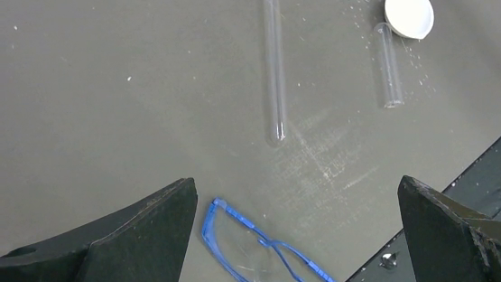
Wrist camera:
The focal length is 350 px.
1. With sorted(objs, key=lambda o: o.x), would the white dish at (408,5) appear after or before a detection at the image's centre column?
(a) after (b) before
(a)
2. If this photo were printed on thin paper and viewed from the front, which side would the white dish at (408,5) be on, left or right?
(a) left (b) right
(b)
